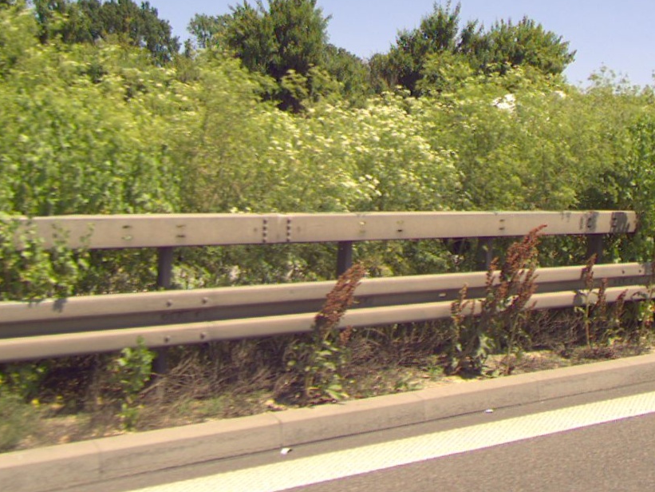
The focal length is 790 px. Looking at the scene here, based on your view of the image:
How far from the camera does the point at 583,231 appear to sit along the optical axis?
22.1 feet

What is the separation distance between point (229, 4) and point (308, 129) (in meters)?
32.9

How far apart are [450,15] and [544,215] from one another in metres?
36.3

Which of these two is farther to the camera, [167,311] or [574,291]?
[574,291]

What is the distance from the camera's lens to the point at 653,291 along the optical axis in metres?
6.55

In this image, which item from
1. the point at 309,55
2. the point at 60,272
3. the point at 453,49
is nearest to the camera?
the point at 60,272

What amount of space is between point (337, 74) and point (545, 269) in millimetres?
30986

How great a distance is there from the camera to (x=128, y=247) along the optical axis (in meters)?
4.65

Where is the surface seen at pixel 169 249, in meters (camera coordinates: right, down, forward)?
(-0.99, 0.02, 4.95)

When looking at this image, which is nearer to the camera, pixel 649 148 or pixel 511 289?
pixel 511 289

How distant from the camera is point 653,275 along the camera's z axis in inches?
258

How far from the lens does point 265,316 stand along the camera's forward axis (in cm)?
499

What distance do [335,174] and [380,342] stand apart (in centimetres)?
134

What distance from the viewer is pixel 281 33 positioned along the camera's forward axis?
35.2 m

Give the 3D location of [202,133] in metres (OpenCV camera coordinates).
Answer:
(-0.90, -0.77, 5.56)

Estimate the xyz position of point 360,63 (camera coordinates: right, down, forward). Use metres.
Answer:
(1.61, -8.76, 38.58)

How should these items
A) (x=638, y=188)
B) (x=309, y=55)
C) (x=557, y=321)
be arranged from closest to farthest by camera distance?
(x=638, y=188), (x=557, y=321), (x=309, y=55)

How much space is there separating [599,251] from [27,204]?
482cm

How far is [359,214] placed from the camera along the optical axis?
6021mm

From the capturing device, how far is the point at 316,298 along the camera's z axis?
15.0 ft

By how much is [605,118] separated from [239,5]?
107 ft

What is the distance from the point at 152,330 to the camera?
4571 mm
